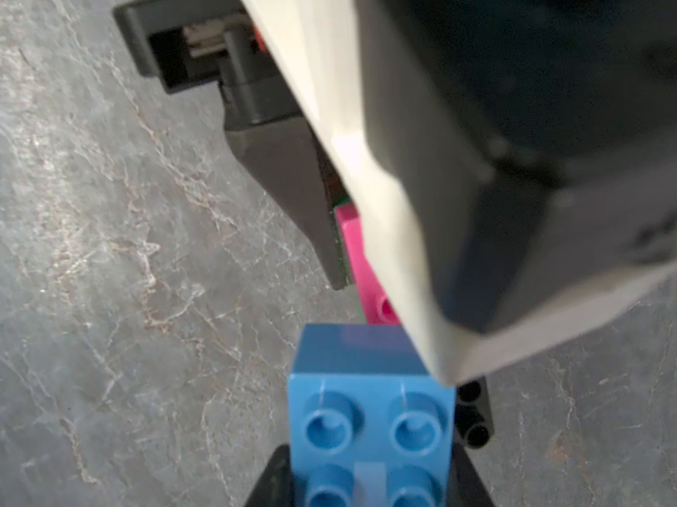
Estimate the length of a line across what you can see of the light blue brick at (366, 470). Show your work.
Actual size ≈ 3.0 cm
Endpoints: (293, 470), (448, 470)
Apparent size = 448 - 293 = 155 px
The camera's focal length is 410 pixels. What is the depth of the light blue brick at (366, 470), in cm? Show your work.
Depth = focal length * actual size / apparent size = 410 * 3.0 / 155 = 7.9 cm
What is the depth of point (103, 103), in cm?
15.8
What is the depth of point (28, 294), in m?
0.169
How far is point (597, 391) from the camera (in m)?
0.241
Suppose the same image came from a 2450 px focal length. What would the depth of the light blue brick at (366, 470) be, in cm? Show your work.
Depth = focal length * actual size / apparent size = 2450 * 3.0 / 155 = 47.4 cm
